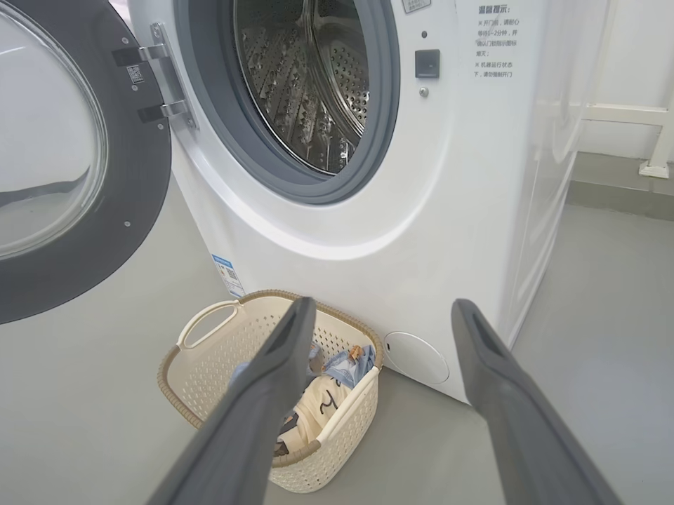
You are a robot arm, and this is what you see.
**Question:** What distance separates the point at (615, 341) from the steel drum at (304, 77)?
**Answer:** 68.2 cm

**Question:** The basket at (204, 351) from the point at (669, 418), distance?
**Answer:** 67.2 cm

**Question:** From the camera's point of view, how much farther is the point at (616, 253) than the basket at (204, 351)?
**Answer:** 16.4 cm

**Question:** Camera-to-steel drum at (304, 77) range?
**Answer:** 56.9 cm

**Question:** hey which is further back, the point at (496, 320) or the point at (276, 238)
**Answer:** The point at (276, 238)

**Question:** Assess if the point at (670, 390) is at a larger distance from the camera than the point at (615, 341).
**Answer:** No

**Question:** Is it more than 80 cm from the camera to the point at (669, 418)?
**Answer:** No

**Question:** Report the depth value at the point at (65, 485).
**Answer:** 50.7 cm

